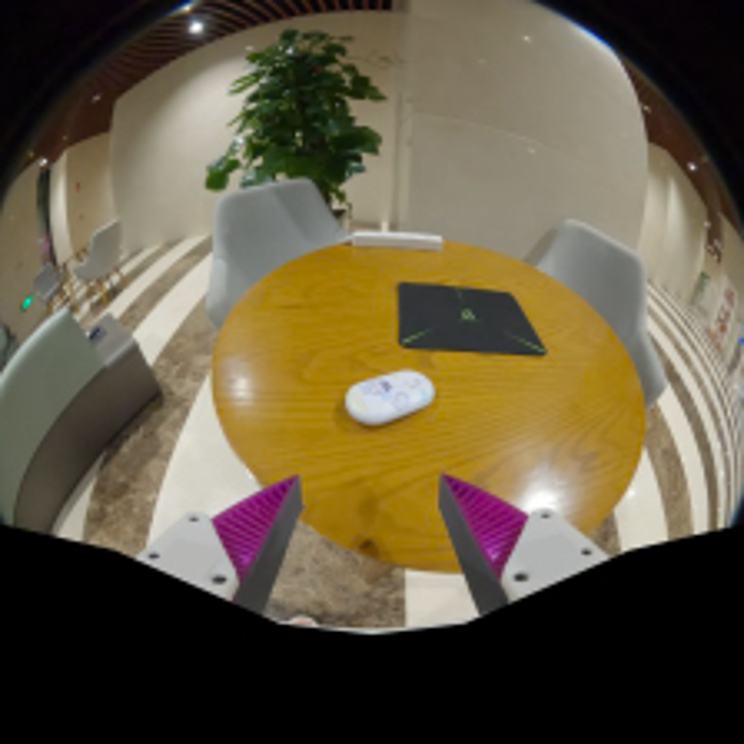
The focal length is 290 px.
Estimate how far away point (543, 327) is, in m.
0.47
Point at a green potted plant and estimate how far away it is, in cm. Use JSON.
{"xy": [280, 134], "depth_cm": 110.9}
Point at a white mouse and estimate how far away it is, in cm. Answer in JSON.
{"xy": [376, 400], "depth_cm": 31.5}
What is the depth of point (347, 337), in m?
0.43
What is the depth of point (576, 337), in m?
0.46
